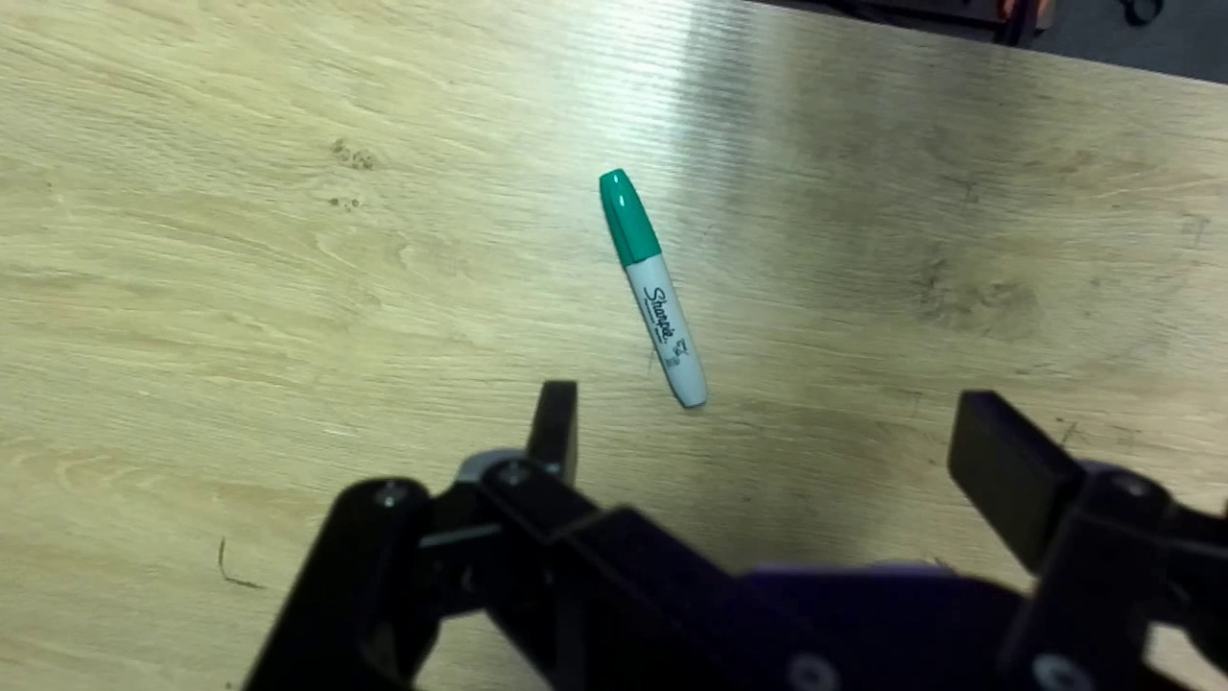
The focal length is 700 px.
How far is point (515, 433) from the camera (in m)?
0.42
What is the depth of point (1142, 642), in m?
0.08
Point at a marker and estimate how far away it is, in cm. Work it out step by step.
Position in the image: (637, 246)
Endpoints: (608, 173), (699, 405)
Apparent span = sqrt((699 - 608)**2 + (405 - 173)**2) = 249 px
Physical span ~ 14.0 cm
Distance from the camera = focal length * physical span / apparent span = 700 * 14.0 / 249 = 39.4 cm
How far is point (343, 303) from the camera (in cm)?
41.7
